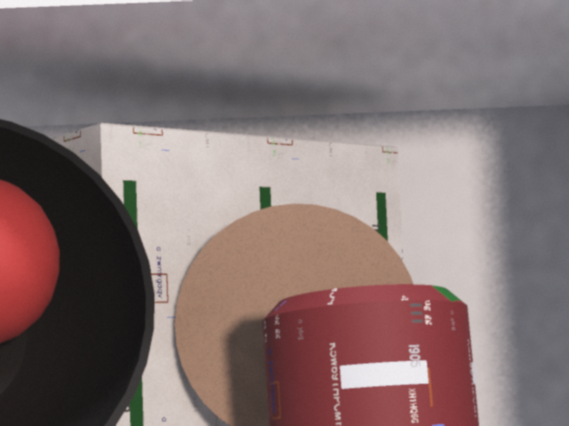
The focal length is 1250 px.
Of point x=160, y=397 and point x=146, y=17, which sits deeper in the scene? point x=160, y=397
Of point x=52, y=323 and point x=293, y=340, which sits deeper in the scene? point x=52, y=323
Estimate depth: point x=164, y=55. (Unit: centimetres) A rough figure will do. approx. 46 cm
